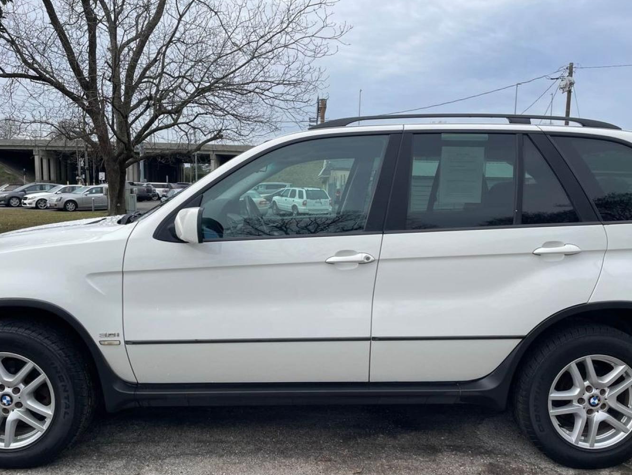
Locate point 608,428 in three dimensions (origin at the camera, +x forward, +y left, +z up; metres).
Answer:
(3.03, -1.69, -1.10)

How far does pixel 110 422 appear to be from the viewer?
3.50 m

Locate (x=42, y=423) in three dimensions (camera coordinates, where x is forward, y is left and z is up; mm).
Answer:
(2836, 1513, -1025)

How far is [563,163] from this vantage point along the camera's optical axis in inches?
118

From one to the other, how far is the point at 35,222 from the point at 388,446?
18.6 meters

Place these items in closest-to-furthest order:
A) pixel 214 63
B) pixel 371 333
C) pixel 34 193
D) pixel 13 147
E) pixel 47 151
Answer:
pixel 371 333 < pixel 214 63 < pixel 47 151 < pixel 34 193 < pixel 13 147

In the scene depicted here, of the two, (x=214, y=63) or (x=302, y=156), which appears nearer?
(x=302, y=156)

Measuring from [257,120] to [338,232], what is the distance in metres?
9.68

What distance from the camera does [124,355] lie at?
280 centimetres

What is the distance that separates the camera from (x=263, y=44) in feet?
36.4

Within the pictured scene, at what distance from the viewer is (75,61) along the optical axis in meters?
10.8

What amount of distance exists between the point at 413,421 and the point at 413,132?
1947 mm

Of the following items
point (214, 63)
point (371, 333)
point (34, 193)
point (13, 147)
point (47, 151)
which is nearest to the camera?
point (371, 333)

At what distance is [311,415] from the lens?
3.60m

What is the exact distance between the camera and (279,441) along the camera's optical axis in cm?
324

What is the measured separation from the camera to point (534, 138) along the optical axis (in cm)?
303

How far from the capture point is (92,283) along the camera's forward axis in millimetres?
2769

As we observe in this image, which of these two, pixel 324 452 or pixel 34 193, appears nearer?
pixel 324 452

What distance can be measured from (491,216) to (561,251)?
1.33 feet

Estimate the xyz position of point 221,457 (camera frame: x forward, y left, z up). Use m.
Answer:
(3.04, 0.56, -1.30)

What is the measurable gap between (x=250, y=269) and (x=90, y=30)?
1018cm

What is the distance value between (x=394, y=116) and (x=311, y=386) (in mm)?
1664
